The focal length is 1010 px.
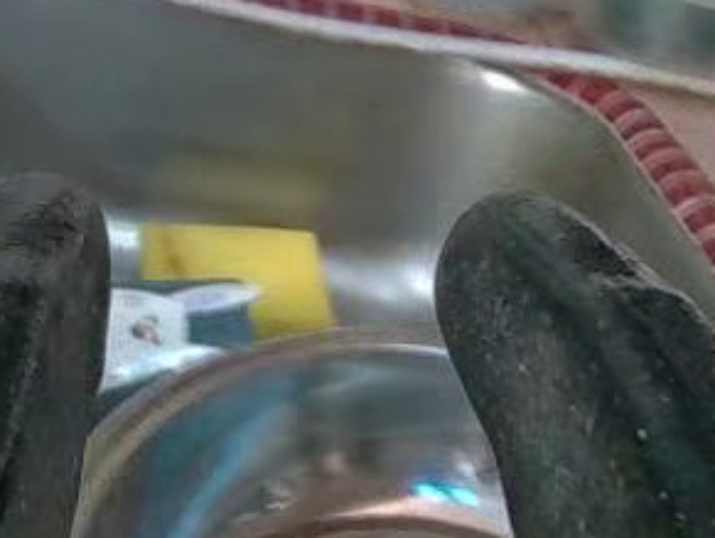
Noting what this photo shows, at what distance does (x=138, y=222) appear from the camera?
0.504 metres

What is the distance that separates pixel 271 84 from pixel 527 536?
16.02 inches

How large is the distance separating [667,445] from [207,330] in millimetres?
318

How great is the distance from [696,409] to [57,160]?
45.7cm

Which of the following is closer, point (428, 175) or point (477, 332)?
point (477, 332)

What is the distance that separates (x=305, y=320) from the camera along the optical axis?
1.558 feet

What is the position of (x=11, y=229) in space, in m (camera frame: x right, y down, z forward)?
(-0.031, -0.003, 0.085)

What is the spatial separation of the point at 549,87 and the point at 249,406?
33.9cm

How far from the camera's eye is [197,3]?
45.1 centimetres

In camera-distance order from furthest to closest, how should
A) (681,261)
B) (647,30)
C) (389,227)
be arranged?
1. (389,227)
2. (647,30)
3. (681,261)

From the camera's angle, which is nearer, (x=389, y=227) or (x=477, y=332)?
(x=477, y=332)

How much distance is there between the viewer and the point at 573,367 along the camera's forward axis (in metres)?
0.080

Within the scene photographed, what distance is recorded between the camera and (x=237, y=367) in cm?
17.5

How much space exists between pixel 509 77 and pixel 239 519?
1.146 ft

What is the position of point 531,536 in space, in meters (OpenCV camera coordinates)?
(0.014, 0.022, 0.088)

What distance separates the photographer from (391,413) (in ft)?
0.607

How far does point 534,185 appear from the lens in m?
0.477

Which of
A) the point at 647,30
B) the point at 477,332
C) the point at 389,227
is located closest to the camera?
the point at 477,332

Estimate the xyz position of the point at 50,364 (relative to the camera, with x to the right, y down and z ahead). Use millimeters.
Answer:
(-22, 7, 71)

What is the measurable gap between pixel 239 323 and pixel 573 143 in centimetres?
18.1

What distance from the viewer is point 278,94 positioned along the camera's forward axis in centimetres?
47.9

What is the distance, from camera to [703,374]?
0.240 feet
